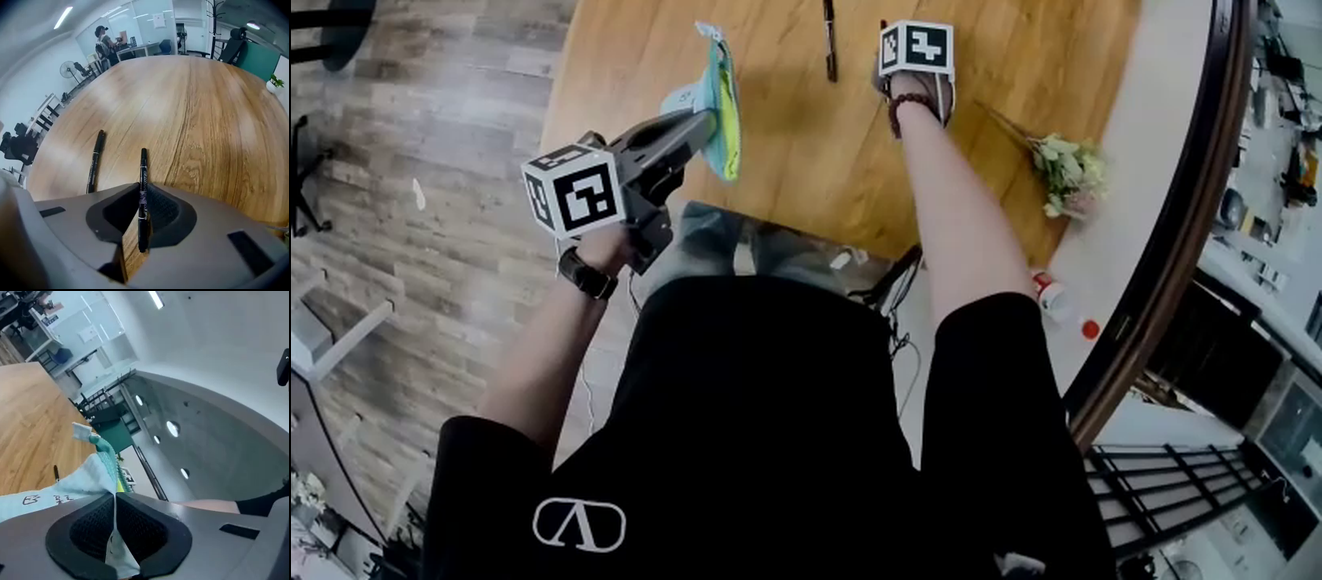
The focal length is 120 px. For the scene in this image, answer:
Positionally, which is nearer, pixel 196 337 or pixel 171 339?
pixel 196 337

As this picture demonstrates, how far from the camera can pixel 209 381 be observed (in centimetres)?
169.4

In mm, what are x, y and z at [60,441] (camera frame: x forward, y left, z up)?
(419, 348, -26)

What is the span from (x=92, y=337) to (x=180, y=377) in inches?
103.06

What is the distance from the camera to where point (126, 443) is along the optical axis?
4.483 ft

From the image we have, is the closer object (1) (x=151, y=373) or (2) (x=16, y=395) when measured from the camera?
(2) (x=16, y=395)

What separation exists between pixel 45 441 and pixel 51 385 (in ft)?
1.560

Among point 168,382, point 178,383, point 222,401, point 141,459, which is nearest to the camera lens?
point 141,459

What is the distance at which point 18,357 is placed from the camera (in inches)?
46.45

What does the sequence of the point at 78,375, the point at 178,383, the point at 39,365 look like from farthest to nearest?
the point at 78,375 > the point at 178,383 > the point at 39,365

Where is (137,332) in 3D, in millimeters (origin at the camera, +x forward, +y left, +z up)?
(2987, 29, 3091)

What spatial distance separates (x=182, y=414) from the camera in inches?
197.56

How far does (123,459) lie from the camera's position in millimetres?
1077

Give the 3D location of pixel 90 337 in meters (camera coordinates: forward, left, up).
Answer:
(2.460, 1.299, 2.734)

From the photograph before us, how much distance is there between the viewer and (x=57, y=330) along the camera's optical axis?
1.927 metres

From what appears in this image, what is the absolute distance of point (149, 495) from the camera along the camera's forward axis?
2.641 feet

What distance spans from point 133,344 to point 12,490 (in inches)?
162.80

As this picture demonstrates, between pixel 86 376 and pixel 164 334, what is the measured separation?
13.651 ft

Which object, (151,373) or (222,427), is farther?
(222,427)

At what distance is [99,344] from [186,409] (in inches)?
146.78

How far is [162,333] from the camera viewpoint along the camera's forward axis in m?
3.245

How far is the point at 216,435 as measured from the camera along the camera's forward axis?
3800mm

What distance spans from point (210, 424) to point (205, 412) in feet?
1.343
